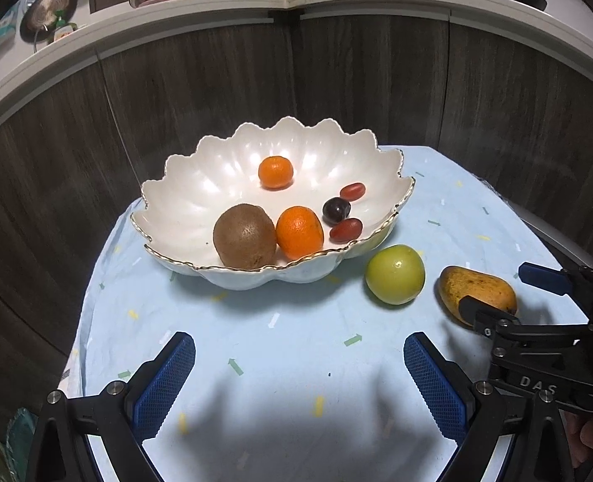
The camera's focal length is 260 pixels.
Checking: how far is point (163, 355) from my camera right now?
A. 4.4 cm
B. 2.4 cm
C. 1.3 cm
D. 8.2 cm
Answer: D.
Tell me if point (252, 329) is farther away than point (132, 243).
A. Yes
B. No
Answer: B.
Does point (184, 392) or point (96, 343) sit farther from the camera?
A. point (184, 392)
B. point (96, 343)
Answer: B.
